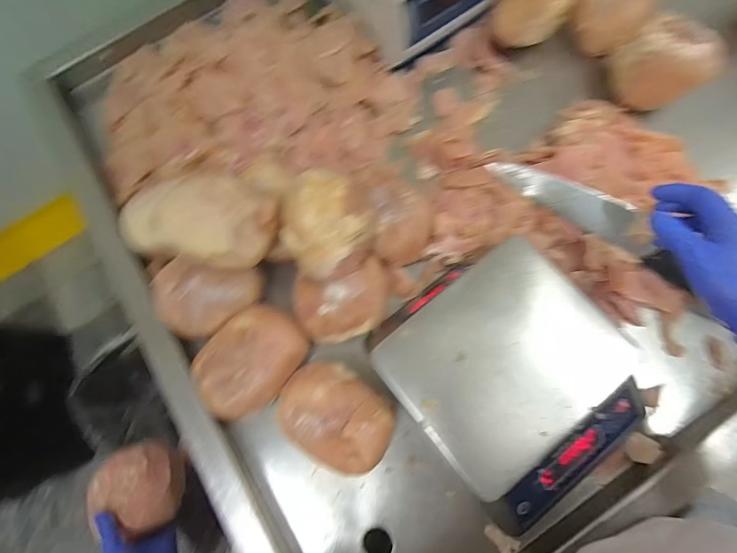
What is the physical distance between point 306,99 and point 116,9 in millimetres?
1093

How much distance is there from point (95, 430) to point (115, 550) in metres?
0.434

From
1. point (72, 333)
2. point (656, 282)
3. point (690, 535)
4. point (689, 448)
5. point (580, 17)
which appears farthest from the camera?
point (72, 333)

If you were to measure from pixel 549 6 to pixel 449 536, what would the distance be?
2.509 ft

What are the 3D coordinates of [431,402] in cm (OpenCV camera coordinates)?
(6.5, 13.1, 37.6)

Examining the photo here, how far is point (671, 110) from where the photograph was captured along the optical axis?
618 mm

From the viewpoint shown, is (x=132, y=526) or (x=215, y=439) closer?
(x=215, y=439)

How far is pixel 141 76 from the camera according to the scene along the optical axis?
658mm

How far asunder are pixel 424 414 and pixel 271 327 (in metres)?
0.207

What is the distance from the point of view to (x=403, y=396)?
1.276 feet

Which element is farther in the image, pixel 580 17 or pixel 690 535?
pixel 580 17

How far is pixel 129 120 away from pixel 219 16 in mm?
263

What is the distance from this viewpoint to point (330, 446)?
41.3 cm

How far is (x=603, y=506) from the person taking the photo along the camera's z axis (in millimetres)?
413

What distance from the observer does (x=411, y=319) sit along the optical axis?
405 mm

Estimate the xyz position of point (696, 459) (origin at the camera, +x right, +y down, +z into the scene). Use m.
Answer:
(0.368, 0.206, 0.406)

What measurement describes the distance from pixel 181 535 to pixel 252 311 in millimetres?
611

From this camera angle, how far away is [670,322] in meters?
0.480

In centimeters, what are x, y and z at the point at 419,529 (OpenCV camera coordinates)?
(6.2, 30.9, 44.1)

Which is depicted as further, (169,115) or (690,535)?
(169,115)

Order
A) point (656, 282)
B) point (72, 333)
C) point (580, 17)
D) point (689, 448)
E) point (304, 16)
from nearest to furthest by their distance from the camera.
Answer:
point (689, 448) < point (656, 282) < point (580, 17) < point (304, 16) < point (72, 333)

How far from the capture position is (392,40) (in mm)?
580

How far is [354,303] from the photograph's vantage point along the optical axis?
45.8 cm
